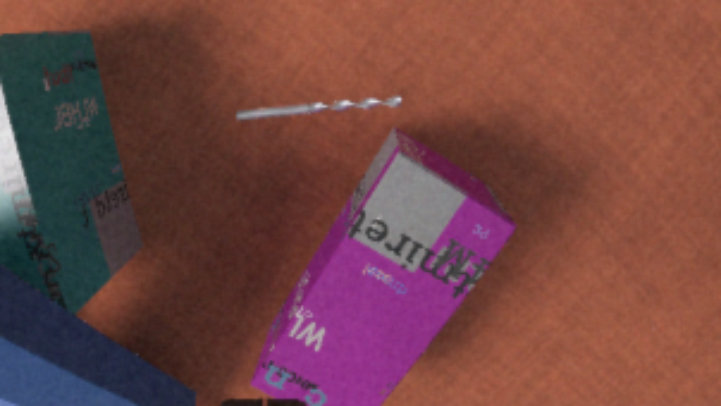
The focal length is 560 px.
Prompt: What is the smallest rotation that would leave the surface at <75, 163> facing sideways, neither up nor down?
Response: 0°.

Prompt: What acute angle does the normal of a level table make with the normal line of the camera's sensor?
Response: 17°.

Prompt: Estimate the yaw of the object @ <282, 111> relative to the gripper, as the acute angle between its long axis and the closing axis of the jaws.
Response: 6°.

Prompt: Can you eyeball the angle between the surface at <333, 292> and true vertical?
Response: 90°.

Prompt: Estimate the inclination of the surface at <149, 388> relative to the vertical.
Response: 0°.

